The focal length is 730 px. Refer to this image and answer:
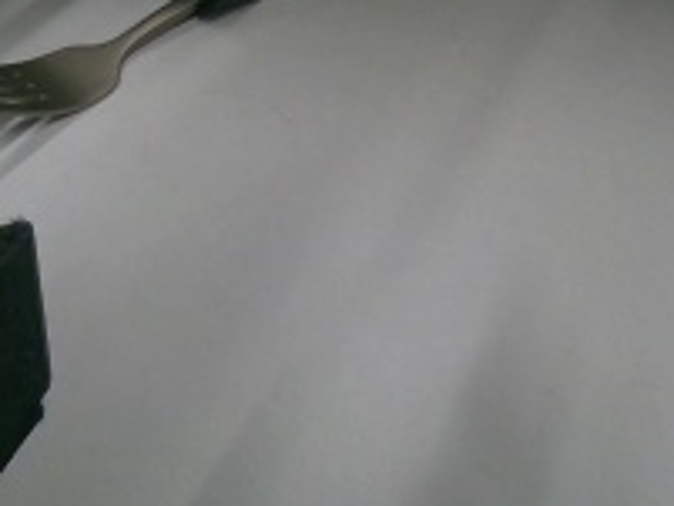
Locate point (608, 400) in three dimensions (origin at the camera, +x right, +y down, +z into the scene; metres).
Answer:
(0.056, 0.030, 0.154)

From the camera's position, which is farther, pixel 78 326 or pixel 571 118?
pixel 571 118

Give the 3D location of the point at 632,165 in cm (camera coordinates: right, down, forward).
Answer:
(8.0, -2.4, 19.7)

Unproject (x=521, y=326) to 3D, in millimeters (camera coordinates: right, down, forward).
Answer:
(41, 16, 162)

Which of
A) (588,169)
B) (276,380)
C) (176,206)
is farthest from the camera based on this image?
(588,169)

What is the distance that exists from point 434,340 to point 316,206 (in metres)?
0.043

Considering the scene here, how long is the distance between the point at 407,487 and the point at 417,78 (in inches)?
4.61

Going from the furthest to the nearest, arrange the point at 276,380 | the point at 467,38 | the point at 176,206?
1. the point at 467,38
2. the point at 176,206
3. the point at 276,380

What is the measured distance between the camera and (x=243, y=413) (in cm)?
14.2

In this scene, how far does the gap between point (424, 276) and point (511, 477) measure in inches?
1.85

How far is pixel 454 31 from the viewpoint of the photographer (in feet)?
0.730

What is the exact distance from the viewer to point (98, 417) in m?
0.138

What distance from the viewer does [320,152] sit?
0.185 metres

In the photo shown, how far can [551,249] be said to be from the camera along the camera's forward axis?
17.6 cm

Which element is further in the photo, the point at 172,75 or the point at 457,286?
the point at 172,75

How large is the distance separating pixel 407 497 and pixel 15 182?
11.2 cm

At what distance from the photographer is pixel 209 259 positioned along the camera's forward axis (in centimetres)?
16.2

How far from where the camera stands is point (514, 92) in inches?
8.23

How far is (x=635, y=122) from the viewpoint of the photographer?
0.680ft

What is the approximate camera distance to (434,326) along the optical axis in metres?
0.159

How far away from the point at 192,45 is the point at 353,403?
0.379 feet

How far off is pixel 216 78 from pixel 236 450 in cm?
10.5

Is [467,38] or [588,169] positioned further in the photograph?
[467,38]
